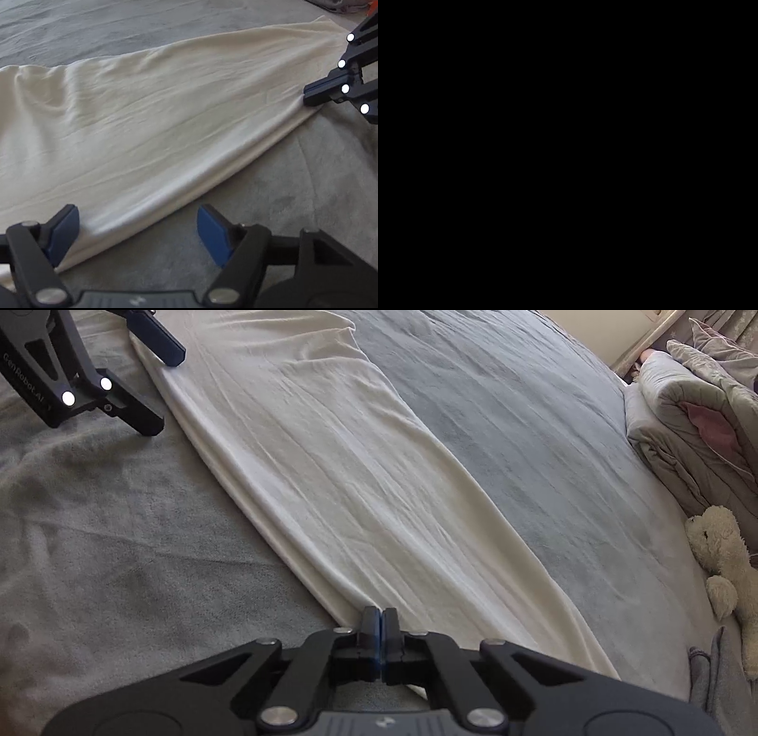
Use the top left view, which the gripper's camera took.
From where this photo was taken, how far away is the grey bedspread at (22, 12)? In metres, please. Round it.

0.37m

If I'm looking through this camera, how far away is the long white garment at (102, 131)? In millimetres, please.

207mm

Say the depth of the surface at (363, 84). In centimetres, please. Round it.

21cm

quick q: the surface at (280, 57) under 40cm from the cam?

Yes

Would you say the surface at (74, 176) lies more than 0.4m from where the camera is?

No

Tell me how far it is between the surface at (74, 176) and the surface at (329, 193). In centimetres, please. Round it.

17cm

